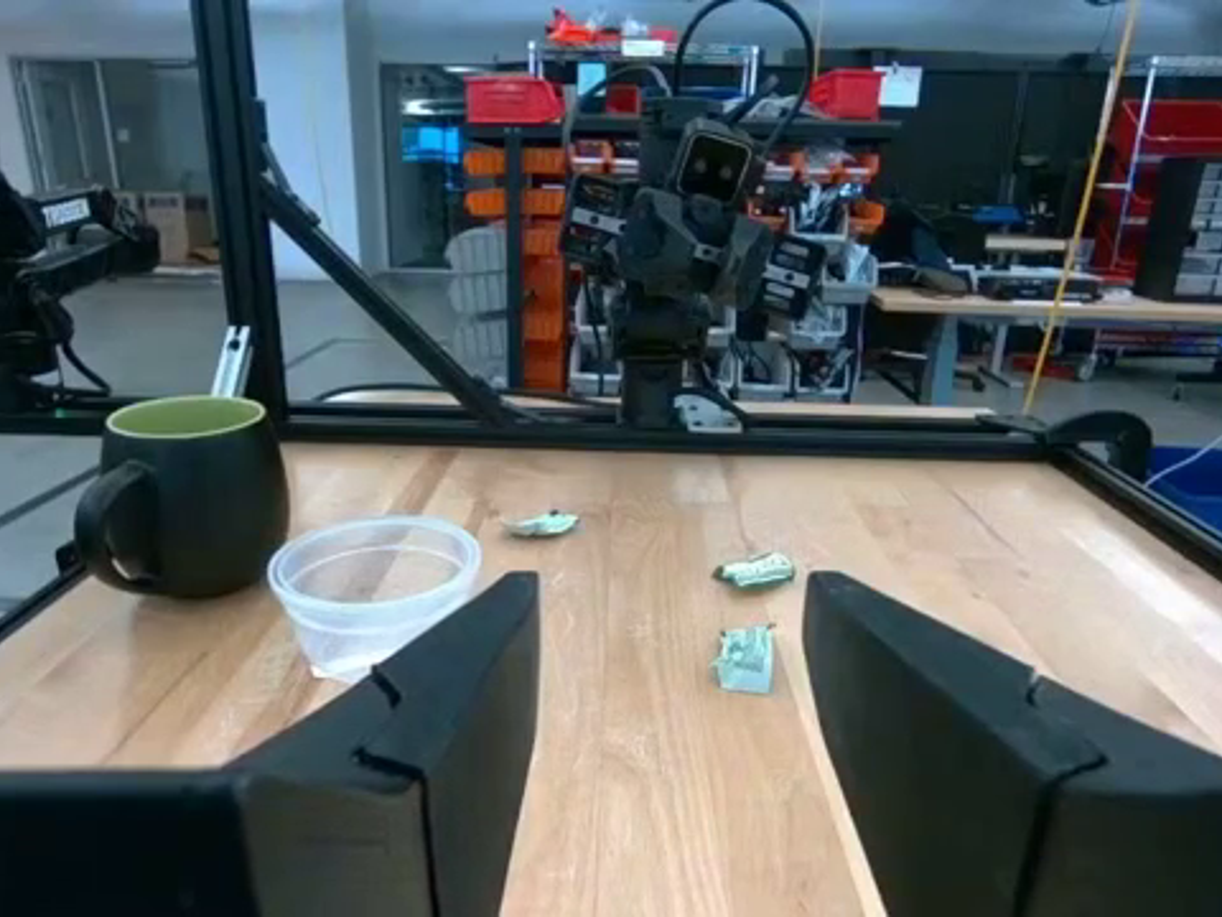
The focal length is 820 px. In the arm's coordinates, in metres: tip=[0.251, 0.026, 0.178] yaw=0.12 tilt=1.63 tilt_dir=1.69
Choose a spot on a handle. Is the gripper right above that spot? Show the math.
Handle: at (123, 485)
Where the gripper would land: below the image
Offset right in the image ≈ -0.249 m
Offset up in the image ≈ 0.295 m
Image right, in the arm's axes = (cos(yaw), sin(yaw)) = (cos(0.12), sin(0.12)) = (0.993, 0.120)
Image up, in the arm's axes = (-sin(yaw), cos(yaw)) = (-0.120, 0.993)
Move = offset right · image right + offset up · image up = -0.249 · (0.993, 0.120) + 0.295 · (-0.120, 0.993) = (-0.283, 0.263) m
New position = tip + move = (0.251, 0.026) + (-0.283, 0.263) = (-0.032, 0.289) m
Distance to move = √((-0.283)² + 0.263²) = 0.386 m
Lined up (within 0.02 m)? 0.386 ≥ 0.02, so no
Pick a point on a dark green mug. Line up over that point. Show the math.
Dark green mug: at (187, 500)
Where the gripper would land: below the image
Offset right in the image ≈ -0.228 m
Offset up in the image ≈ 0.315 m
Image right, in the arm's axes = (cos(yaw), sin(yaw)) = (cos(0.12), sin(0.12)) = (0.993, 0.120)
Image up, in the arm's axes = (-sin(yaw), cos(yaw)) = (-0.120, 0.993)
Move = offset right · image right + offset up · image up = -0.228 · (0.993, 0.120) + 0.315 · (-0.120, 0.993) = (-0.264, 0.285) m
New position = tip + move = (0.251, 0.026) + (-0.264, 0.285) = (-0.013, 0.311) m
Distance to move = √((-0.264)² + 0.285²) = 0.388 m
Lined up before moving (within 0.02 m)? 0.388 ≥ 0.02, so no
